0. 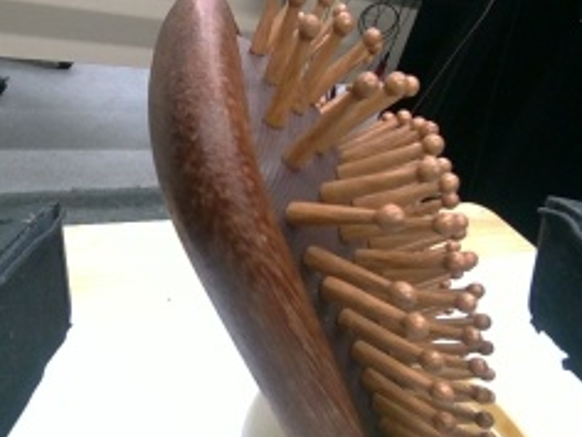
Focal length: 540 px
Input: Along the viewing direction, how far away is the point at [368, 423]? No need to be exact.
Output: About 79 millimeters
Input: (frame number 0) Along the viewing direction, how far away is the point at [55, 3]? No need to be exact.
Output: About 1122 millimeters
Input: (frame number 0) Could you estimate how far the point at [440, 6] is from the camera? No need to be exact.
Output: About 1252 millimeters
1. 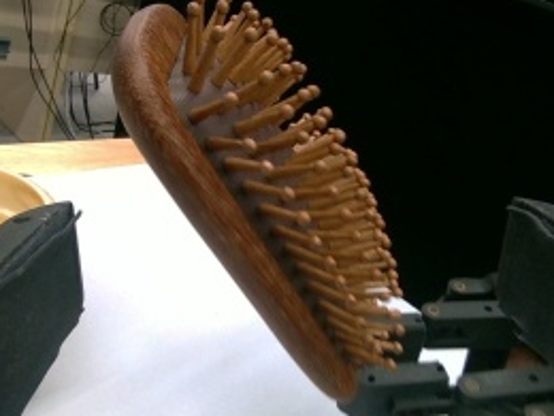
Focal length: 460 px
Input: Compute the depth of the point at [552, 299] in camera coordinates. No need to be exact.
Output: About 85 millimeters
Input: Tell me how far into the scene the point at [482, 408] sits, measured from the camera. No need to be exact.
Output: About 172 millimeters
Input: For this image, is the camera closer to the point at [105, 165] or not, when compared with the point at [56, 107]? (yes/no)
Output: Yes
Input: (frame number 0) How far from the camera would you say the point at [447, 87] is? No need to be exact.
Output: About 1325 millimeters
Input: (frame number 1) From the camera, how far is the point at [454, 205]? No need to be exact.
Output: About 1184 millimeters
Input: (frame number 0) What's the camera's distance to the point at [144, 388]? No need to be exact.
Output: About 261 millimeters
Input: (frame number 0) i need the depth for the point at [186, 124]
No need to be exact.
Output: About 62 millimeters
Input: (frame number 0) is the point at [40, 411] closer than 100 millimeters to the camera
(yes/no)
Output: No
